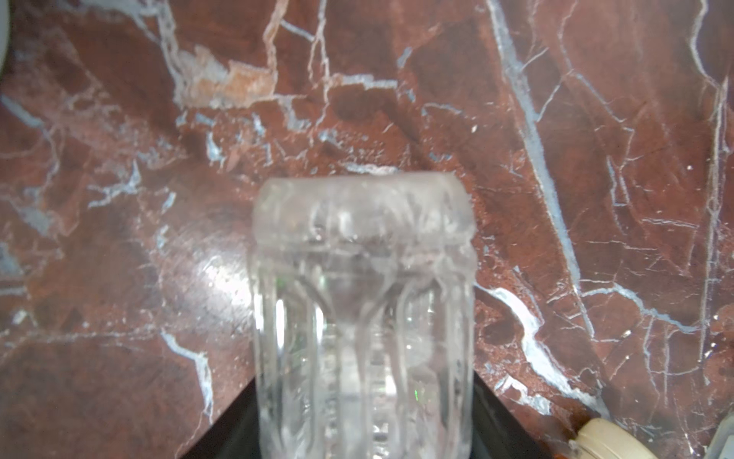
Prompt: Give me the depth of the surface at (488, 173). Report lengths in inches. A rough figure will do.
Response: 4 in

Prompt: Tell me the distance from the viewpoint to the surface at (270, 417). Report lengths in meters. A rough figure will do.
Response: 0.08 m

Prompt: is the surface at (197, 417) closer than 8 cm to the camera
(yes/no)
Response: No

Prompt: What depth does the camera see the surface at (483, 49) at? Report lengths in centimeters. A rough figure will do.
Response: 11 cm

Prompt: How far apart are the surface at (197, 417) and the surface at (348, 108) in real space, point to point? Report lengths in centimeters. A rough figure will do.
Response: 13 cm

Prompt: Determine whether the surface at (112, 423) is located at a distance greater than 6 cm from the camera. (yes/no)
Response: Yes

